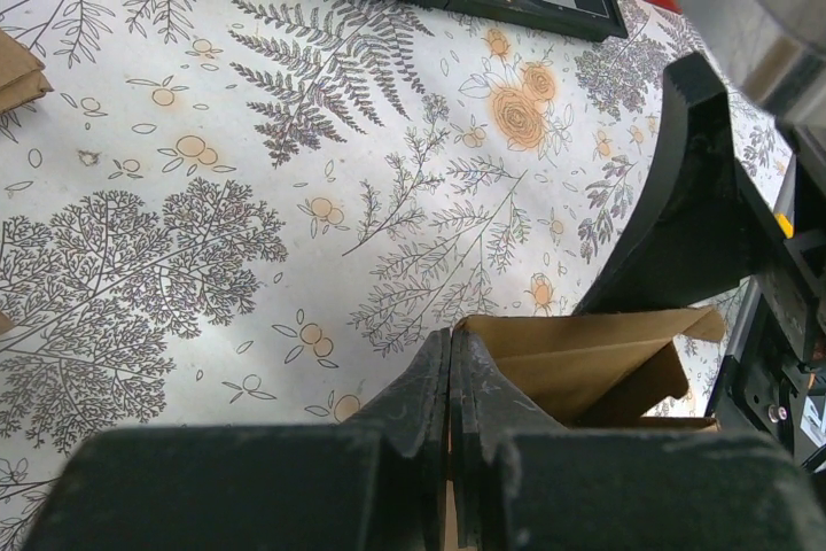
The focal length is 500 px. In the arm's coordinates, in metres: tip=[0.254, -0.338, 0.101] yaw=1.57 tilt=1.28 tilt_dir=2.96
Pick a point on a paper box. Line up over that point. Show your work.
Paper box: at (592, 364)
Spot straight below the gripper: (457, 342)
Gap right in the image ~ 0.078 m
Gap up in the image ~ 0.005 m (measured parallel to the ground, though from here the point appears below the landing spot)
Image right, in the arm's axes = (cos(yaw), sin(yaw)) = (cos(1.57), sin(1.57)) = (0.001, 1.000)
Image up, in the arm's axes = (-sin(yaw), cos(yaw)) = (-1.000, 0.001)
Move = gap right * image right + gap up * image up = 0.078 * (0.001, 1.000) + 0.005 * (-1.000, 0.001) = (-0.005, 0.078) m
Target = tip + move = (0.254, -0.338) + (-0.005, 0.078) = (0.249, -0.260) m
Length of the move = sqrt((-0.005)**2 + 0.078**2) = 0.078 m
Lined up before the move (within 0.02 m)? 0.078 >= 0.02, so no
